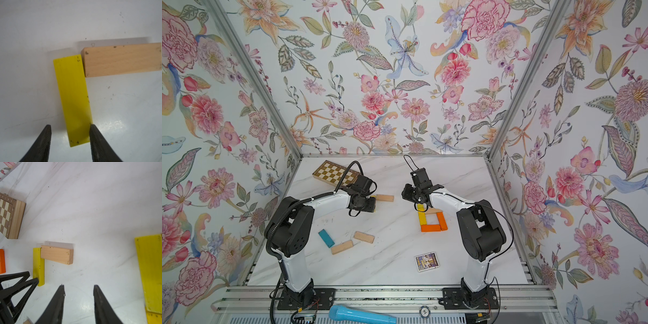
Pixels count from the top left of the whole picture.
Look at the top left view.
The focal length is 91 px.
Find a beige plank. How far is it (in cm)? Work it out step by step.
Position in the image: (122, 59)
Edge pixels: (82, 62), (161, 56)
Size in the image = √((161 − 82)² + (62 − 56)²) = 79 px
Real size ≈ 8.8 cm
Depth = focal length × real size / size in the image = 91 × 8.8 / 79 = 10.1 cm
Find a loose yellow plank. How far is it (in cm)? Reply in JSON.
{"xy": [73, 98], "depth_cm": 9.3}
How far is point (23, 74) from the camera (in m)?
0.102
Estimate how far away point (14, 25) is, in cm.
9.8
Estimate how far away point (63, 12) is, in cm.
10.1
